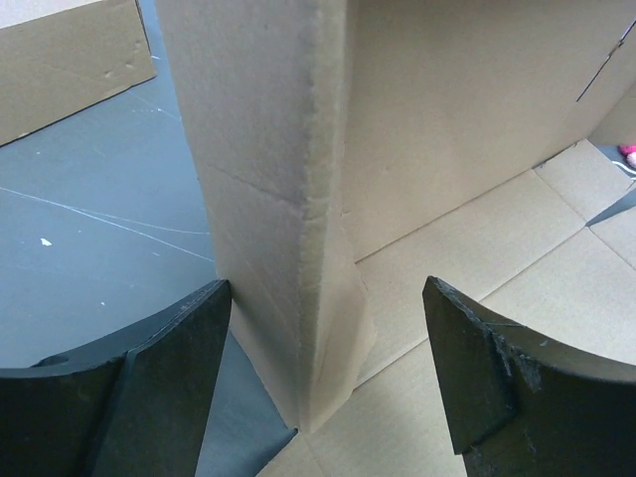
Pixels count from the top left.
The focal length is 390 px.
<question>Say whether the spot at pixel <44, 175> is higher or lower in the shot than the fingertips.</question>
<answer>The spot at pixel <44, 175> is higher in the shot.</answer>
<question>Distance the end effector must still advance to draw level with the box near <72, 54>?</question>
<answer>Looks like 0.163 m.</answer>
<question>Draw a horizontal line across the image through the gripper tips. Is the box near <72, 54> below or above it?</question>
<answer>The box near <72, 54> appears above the gripper tips in the image.</answer>
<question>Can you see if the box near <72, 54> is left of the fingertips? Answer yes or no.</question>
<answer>Yes</answer>
